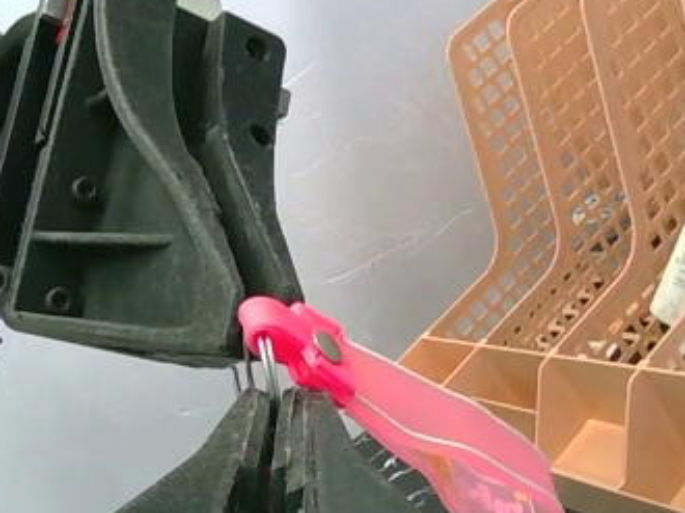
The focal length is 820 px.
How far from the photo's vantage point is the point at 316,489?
92 mm

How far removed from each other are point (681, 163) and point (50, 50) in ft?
1.741

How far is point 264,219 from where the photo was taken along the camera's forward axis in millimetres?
189

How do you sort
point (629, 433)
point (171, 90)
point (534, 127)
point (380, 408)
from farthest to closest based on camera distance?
point (534, 127), point (629, 433), point (171, 90), point (380, 408)

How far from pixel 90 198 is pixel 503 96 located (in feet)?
1.914

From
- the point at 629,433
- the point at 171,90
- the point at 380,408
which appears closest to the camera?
the point at 380,408

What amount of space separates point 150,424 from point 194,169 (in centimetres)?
66.6

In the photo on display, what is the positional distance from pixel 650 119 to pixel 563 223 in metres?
0.113

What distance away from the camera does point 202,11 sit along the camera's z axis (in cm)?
25.4

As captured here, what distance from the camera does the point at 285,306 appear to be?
0.165 metres

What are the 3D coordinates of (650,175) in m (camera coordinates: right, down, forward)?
(0.231, -0.060, 0.620)

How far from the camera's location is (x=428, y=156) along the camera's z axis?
2.696 feet

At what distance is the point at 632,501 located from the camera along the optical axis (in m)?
0.488

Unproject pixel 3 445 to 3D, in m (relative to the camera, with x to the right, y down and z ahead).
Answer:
(-0.333, 0.185, 0.781)

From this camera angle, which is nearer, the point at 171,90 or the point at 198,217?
the point at 198,217

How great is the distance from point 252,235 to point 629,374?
39.2 cm

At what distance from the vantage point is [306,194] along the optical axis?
31.57 inches

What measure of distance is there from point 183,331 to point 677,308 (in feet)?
1.601

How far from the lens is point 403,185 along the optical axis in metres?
0.821

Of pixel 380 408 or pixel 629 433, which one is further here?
pixel 629 433

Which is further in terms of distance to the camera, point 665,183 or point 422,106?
point 422,106

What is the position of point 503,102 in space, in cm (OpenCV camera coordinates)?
(14.3, -13.6, 74.2)

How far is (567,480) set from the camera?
0.539 meters
